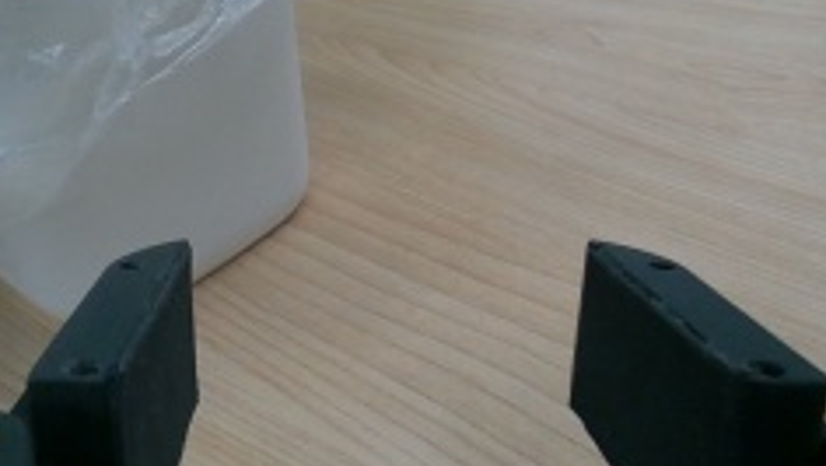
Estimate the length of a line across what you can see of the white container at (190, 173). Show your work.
Real span ~ 10.1 cm
Opposite edges: (22, 290), (299, 93)
Apparent span = sqrt((299 - 22)**2 + (290 - 93)**2) = 340 px
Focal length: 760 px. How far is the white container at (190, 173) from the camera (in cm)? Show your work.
Depth = focal length * real span / apparent span = 760 * 10.1 / 340 = 22.6 cm
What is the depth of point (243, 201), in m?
0.23
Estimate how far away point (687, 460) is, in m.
0.08
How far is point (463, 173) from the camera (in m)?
0.27
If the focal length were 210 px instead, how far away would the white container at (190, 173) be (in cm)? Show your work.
Depth = focal length * real span / apparent span = 210 * 10.1 / 340 = 6.2 cm
